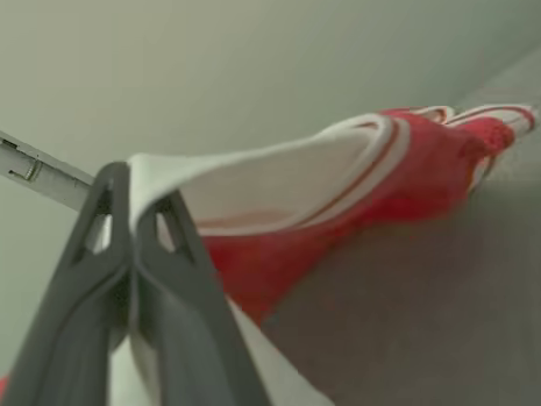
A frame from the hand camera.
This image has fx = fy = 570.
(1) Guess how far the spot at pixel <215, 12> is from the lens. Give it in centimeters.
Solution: about 49.9 cm
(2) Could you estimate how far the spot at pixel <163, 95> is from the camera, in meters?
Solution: about 0.573 m
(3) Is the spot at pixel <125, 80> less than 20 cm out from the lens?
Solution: no
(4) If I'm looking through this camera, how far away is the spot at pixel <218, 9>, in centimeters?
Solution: about 49.7 cm
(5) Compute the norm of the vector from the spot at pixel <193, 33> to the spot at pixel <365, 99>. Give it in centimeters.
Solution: about 17.6 cm
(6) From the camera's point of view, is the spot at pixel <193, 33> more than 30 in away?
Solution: no
